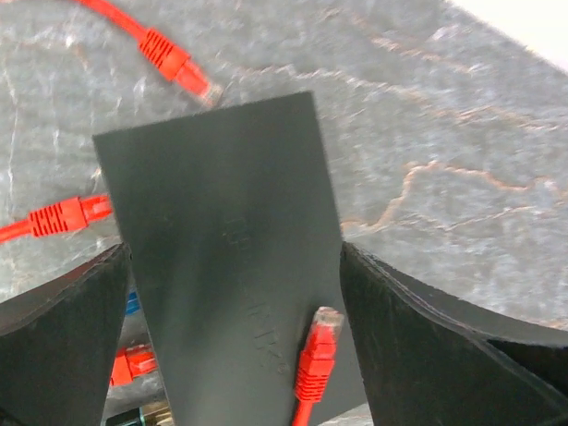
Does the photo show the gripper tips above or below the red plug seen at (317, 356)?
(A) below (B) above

B

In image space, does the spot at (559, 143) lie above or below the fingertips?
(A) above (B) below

A

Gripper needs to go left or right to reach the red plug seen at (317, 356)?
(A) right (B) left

A

